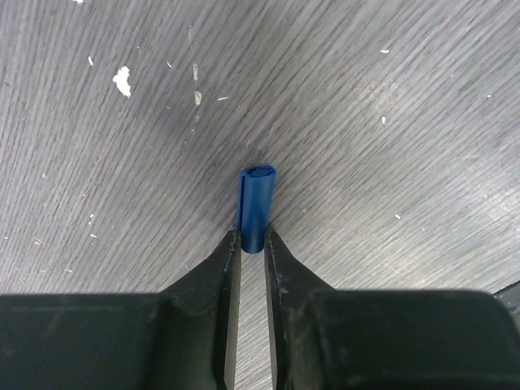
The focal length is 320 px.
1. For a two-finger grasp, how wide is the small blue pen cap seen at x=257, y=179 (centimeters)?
1.4 cm
